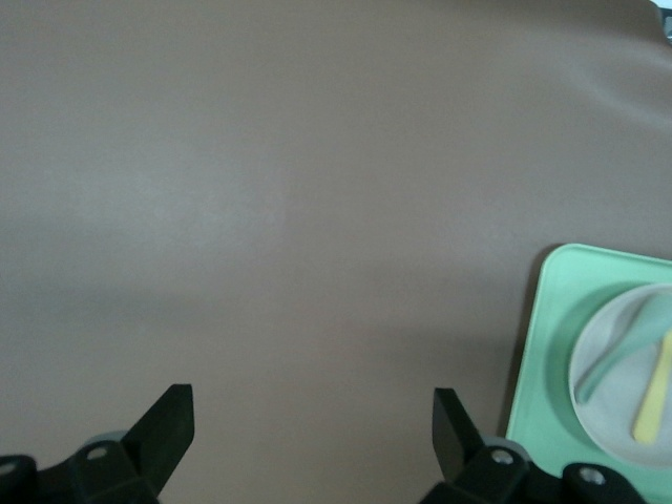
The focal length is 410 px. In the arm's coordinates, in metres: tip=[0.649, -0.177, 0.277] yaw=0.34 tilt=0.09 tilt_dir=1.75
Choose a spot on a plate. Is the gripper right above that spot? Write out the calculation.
Plate: pixel (607, 415)
Spot straight below the gripper: (327, 313)
Offset right in the image ≈ 0.310 m
Offset up in the image ≈ -0.121 m
Image right, in the arm's axes = (cos(yaw), sin(yaw)) = (cos(0.34), sin(0.34)) = (0.943, 0.333)
Image up, in the arm's axes = (-sin(yaw), cos(yaw)) = (-0.333, 0.943)
Move = offset right * image right + offset up * image up = 0.310 * (0.943, 0.333) + (-0.121) * (-0.333, 0.943) = (0.333, -0.011) m
Target = tip + move = (0.649, -0.177) + (0.333, -0.011) = (0.982, -0.188) m
Length of the move = sqrt(0.333^2 + (-0.011)^2) = 0.333 m
Lined up (within 0.02 m)? 0.333 >= 0.02, so no
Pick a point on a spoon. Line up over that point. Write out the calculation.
Spoon: pixel (652, 322)
Spot straight below the gripper: (327, 313)
Offset right in the image ≈ 0.355 m
Offset up in the image ≈ -0.018 m
Image right, in the arm's axes = (cos(yaw), sin(yaw)) = (cos(0.34), sin(0.34)) = (0.943, 0.333)
Image up, in the arm's axes = (-sin(yaw), cos(yaw)) = (-0.333, 0.943)
Move = offset right * image right + offset up * image up = 0.355 * (0.943, 0.333) + (-0.018) * (-0.333, 0.943) = (0.341, 0.101) m
Target = tip + move = (0.649, -0.177) + (0.341, 0.101) = (0.990, -0.076) m
Length of the move = sqrt(0.341^2 + 0.101^2) = 0.356 m
Already lined up (within 0.02 m)? 0.356 >= 0.02, so no
